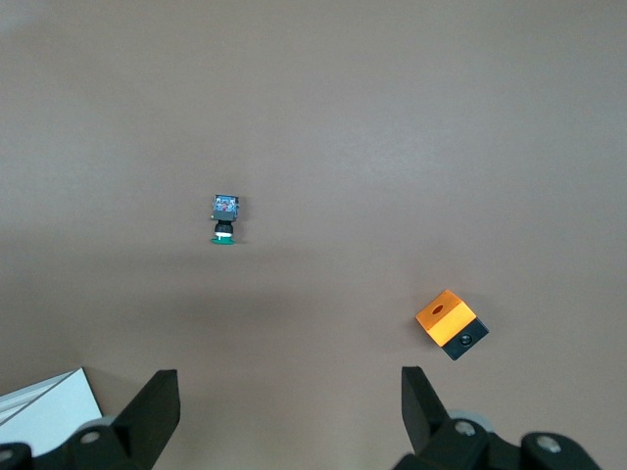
- Depth to point x=547, y=446, please.
- 3.7 inches
- the camera and point x=514, y=334 more than 30 inches apart? Answer yes or no.
- no
- Depth of point x=453, y=373 from the viewer?
- 25.8 inches
- Next, the distance between point x=384, y=179 and point x=547, y=446.
- 21.5 inches
